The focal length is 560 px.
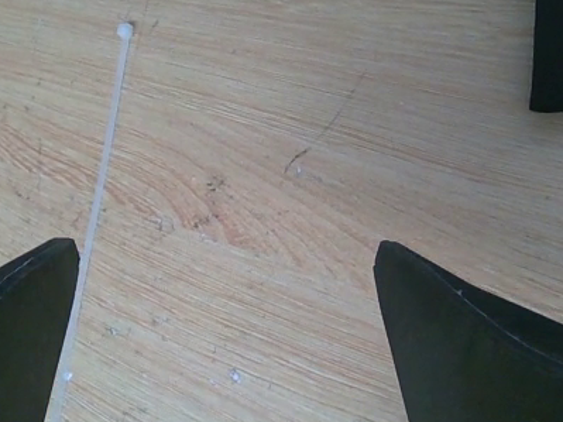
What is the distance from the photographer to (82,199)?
11.72 inches

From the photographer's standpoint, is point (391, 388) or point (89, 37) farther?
point (89, 37)

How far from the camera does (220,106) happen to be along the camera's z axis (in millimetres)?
283

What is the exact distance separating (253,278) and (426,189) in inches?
3.47

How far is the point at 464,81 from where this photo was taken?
0.25 m

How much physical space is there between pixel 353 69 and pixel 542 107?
0.274ft

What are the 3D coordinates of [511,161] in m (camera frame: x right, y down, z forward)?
(0.096, -0.021, 0.238)

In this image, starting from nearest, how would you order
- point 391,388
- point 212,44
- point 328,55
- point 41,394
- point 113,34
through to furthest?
point 41,394 → point 391,388 → point 328,55 → point 212,44 → point 113,34

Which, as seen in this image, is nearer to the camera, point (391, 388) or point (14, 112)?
point (391, 388)

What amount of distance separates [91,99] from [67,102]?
17 millimetres

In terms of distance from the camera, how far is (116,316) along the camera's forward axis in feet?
0.92

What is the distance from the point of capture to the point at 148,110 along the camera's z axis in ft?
0.97

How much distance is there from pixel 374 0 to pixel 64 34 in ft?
0.61

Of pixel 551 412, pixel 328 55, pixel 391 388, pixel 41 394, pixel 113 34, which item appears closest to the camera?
pixel 551 412

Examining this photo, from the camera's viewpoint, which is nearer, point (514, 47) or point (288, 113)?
point (514, 47)

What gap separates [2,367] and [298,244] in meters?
0.17

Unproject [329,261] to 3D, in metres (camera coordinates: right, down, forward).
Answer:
(0.021, 0.023, 0.253)

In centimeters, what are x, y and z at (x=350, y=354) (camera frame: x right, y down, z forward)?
(2.9, 6.2, 24.3)

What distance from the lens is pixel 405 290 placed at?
0.426 ft

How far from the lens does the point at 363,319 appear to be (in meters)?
0.24

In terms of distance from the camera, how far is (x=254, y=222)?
0.27 meters

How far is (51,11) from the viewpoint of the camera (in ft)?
1.08

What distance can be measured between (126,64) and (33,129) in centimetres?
7.0
